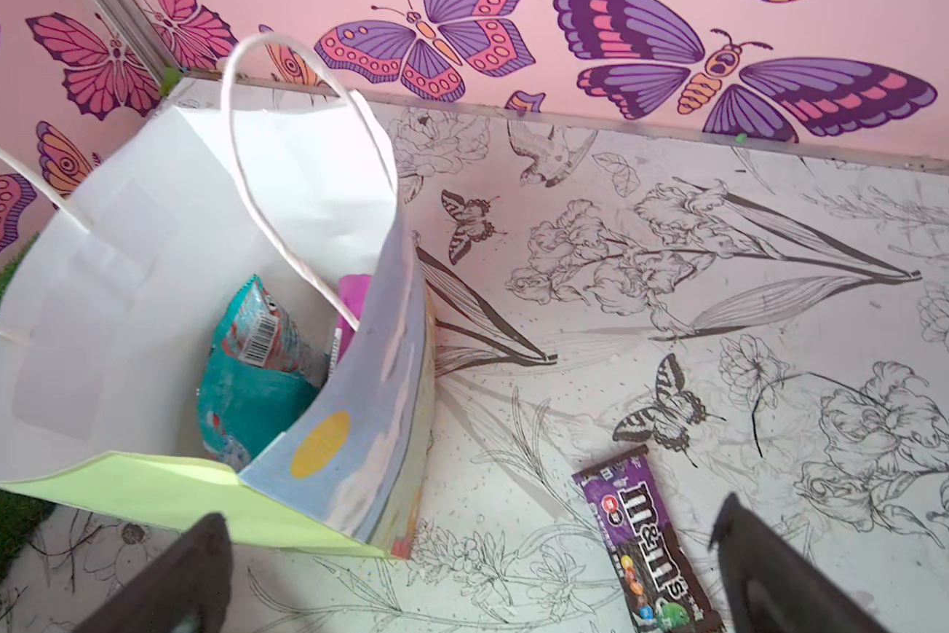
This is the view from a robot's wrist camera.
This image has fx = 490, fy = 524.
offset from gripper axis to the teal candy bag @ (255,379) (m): 0.154 to the left, 0.136 down
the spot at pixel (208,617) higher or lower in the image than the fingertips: lower
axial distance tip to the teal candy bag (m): 0.212
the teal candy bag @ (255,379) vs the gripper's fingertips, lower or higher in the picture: higher
